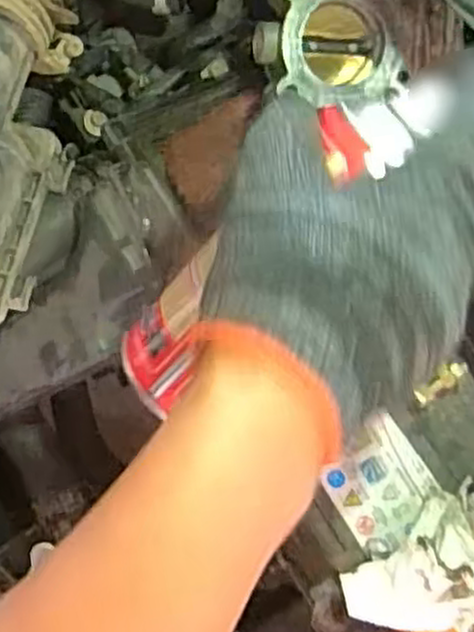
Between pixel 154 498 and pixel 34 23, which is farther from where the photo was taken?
pixel 34 23

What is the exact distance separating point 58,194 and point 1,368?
0.369 ft

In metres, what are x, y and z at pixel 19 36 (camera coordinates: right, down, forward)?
(-0.119, -0.154, 0.392)

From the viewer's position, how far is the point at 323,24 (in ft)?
1.47

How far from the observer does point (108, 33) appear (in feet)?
1.64

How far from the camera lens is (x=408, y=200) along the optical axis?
269 mm

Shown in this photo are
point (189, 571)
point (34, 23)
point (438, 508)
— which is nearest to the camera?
point (189, 571)

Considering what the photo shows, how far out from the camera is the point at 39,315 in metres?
0.45

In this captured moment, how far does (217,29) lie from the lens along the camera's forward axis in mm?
456

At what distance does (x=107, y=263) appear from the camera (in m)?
0.42

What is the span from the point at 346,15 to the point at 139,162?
151 mm

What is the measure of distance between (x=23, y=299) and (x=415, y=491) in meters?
0.24

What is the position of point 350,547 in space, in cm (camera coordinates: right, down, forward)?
(5.9, 12.3, 44.2)

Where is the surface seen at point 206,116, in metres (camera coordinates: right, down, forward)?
(-0.021, -0.134, 0.497)

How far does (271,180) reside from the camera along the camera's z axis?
28.2cm

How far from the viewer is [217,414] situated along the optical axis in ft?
0.85

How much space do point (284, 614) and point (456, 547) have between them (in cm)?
34.8

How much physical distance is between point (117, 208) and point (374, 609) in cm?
24.3

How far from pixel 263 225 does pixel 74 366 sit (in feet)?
0.69

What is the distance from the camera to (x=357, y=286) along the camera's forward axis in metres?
0.26

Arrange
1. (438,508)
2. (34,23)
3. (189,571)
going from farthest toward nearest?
1. (438,508)
2. (34,23)
3. (189,571)

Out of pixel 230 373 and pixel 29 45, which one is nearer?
pixel 230 373

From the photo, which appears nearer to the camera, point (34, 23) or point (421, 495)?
point (34, 23)
